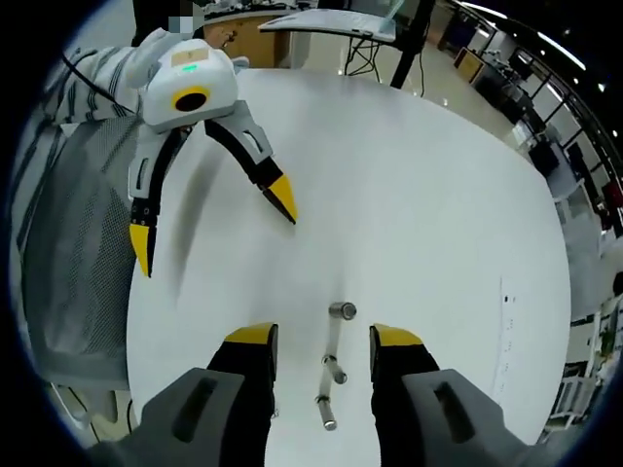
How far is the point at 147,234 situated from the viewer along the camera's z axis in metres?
0.13

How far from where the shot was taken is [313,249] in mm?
232

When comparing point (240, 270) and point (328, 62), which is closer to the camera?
point (240, 270)

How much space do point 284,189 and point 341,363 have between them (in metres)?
0.19

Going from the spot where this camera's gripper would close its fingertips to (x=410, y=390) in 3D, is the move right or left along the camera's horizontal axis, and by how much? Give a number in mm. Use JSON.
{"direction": "right", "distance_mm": 24}

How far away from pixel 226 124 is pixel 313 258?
0.539 ft

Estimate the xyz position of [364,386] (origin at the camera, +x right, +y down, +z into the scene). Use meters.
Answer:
(0.050, 0.169, 0.184)

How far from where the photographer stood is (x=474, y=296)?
235 millimetres

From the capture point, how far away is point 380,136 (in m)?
0.31

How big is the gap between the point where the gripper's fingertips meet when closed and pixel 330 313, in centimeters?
8.7

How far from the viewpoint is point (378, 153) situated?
296mm

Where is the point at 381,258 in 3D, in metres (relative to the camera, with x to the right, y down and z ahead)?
(0.073, 0.026, 0.238)

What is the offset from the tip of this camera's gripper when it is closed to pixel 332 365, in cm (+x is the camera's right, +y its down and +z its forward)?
(0.8, 5.8, 4.1)

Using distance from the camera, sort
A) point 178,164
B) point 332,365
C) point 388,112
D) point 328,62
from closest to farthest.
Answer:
1. point 332,365
2. point 178,164
3. point 388,112
4. point 328,62

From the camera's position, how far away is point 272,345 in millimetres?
85

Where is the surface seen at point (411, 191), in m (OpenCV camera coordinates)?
(0.135, -0.067, 0.278)

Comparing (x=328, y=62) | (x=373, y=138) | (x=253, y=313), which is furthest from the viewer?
(x=328, y=62)

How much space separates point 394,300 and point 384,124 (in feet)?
0.99

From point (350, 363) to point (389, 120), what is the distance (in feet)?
1.32

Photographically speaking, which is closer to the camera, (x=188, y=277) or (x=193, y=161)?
(x=188, y=277)

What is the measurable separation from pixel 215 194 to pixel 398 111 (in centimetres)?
38.2

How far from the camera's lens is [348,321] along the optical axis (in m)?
0.21

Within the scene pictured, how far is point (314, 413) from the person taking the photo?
0.17 metres

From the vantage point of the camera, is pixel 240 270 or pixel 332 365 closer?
pixel 332 365

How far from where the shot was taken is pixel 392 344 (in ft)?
0.26

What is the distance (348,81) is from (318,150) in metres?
0.26

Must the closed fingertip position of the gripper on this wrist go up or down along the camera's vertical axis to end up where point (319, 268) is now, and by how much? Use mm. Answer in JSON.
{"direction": "up", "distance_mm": 27}
